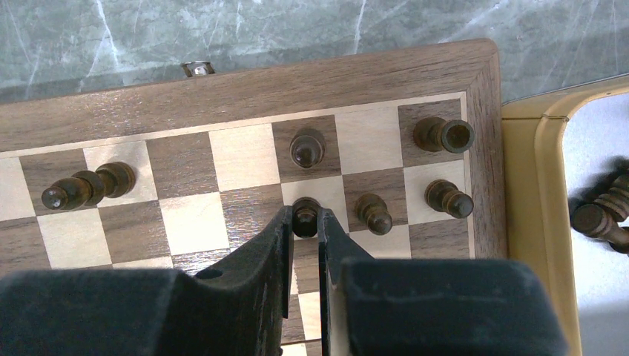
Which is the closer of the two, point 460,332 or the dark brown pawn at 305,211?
Point 460,332
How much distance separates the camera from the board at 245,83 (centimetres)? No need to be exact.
About 15 centimetres
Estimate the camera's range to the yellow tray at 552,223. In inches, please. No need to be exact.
About 6 inches
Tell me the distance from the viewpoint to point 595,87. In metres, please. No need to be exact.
About 0.14 metres
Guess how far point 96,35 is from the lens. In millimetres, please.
About 168 millimetres
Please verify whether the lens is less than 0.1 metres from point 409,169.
No
